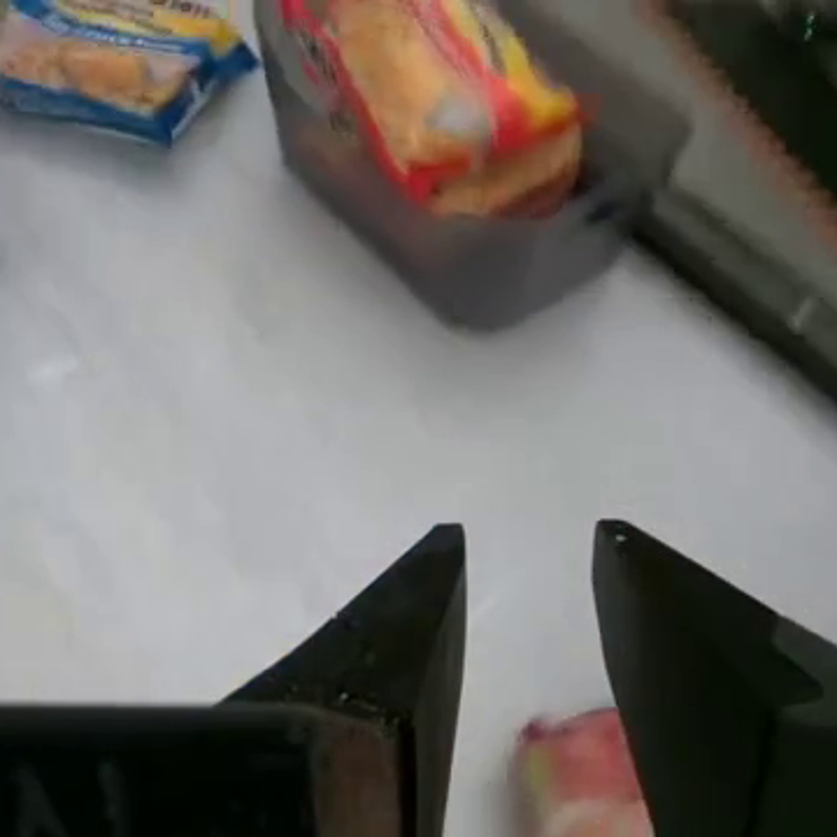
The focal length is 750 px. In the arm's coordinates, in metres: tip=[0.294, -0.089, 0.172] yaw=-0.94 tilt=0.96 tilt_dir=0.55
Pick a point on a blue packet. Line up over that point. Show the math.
Blue packet: at (117, 66)
Going straight down, the gripper lands at: (425, 767)
Offset right in the picture ≈ -0.176 m
Offset up in the picture ≈ 0.334 m
Picture right, in the arm's axes = (cos(yaw), sin(yaw)) = (cos(-0.94), sin(-0.94)) = (0.590, -0.808)
Picture up, in the arm's axes = (-sin(yaw), cos(yaw)) = (0.808, 0.590)
Move = offset right * picture right + offset up * picture up = -0.176 * (0.590, -0.808) + 0.334 * (0.808, 0.590) = (0.166, 0.339) m
New position = tip + move = (0.294, -0.089) + (0.166, 0.339) = (0.460, 0.250) m
Length of the move = sqrt(0.166^2 + 0.339^2) = 0.377 m
Lined up already (within 0.02 m)? 0.377 >= 0.02, so no
